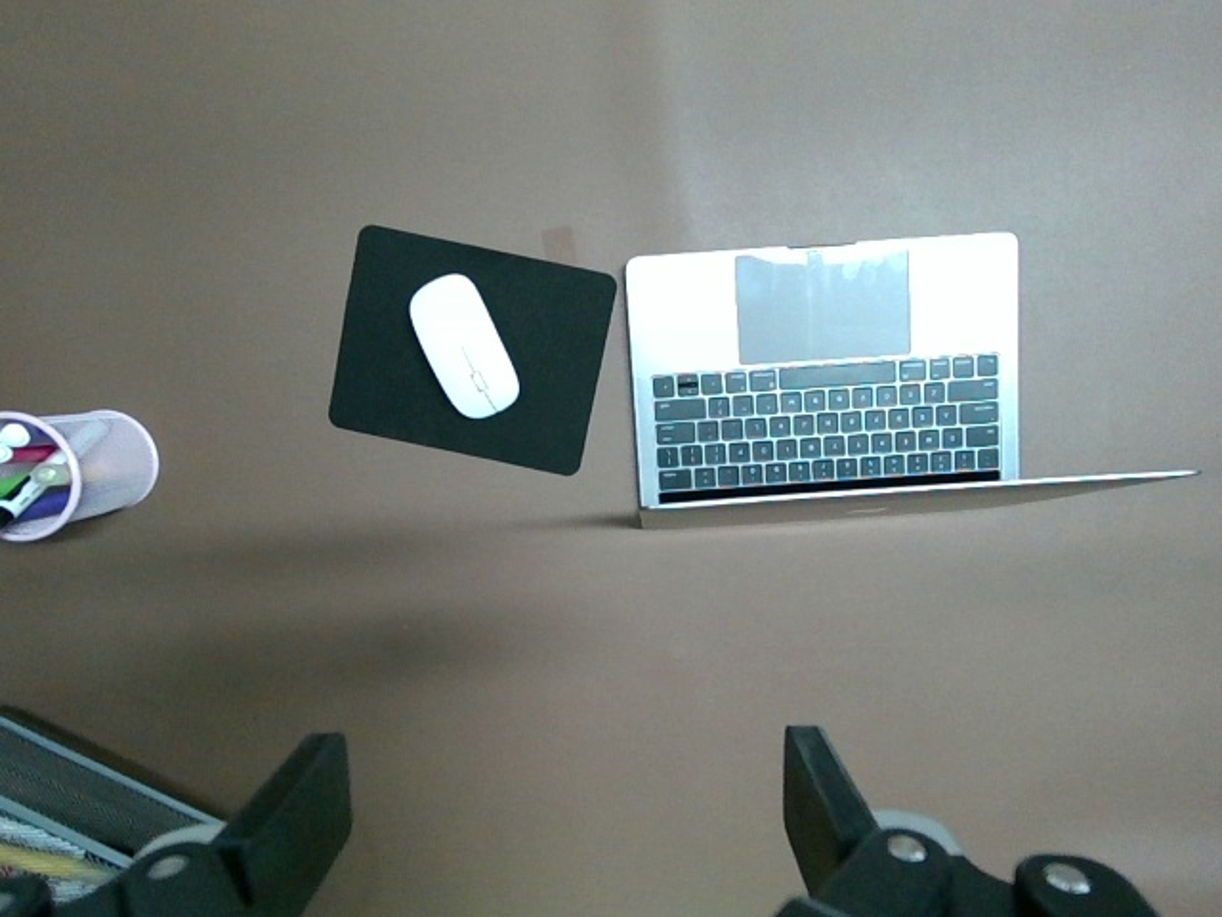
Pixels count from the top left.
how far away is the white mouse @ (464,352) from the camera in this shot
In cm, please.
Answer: 56.5
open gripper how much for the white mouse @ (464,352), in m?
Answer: 0.054
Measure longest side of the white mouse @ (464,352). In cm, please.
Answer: 11.1
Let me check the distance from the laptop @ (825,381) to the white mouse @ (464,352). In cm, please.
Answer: 28.0
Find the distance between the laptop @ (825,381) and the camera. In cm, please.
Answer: 57.8
